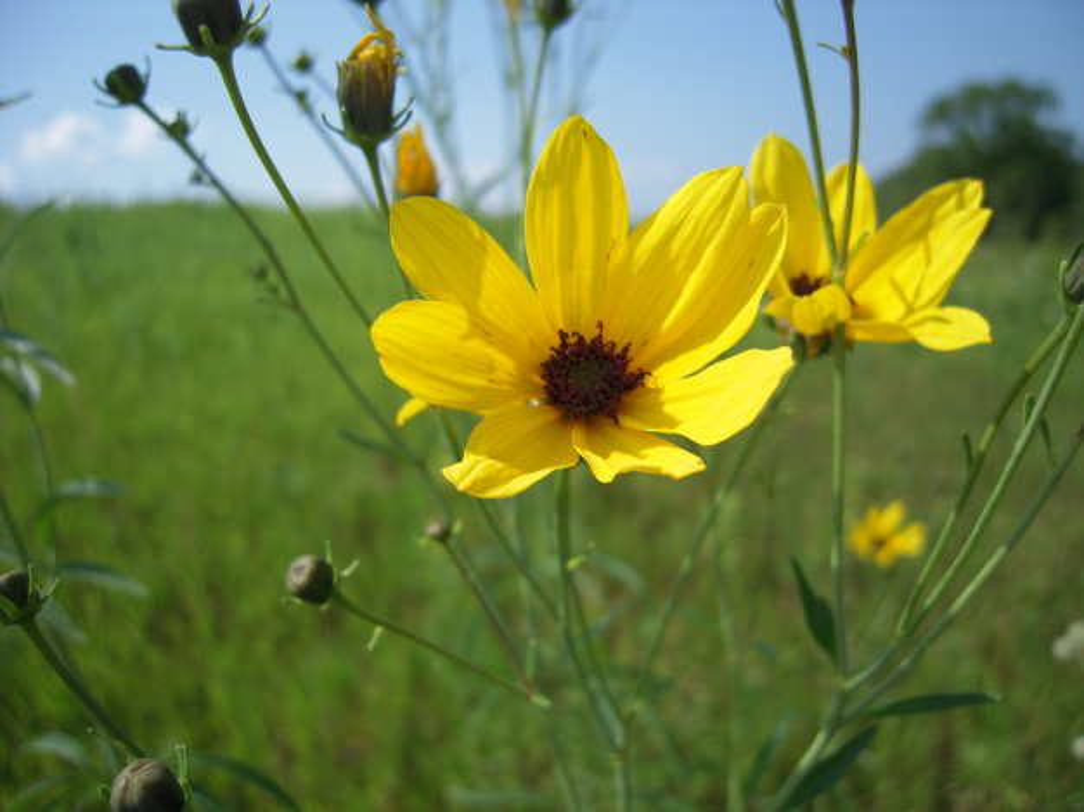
How wide does the hand have to open to take the yellow petal at pixel x=575, y=224, in cm? -> about 1.1 cm
Longest visible extent of the yellow petal at pixel x=575, y=224, in cm? -> about 2.4 cm
i wonder if the dark brown flower center at pixel x=589, y=374 is wider than 3 cm
Answer yes or no. -> no
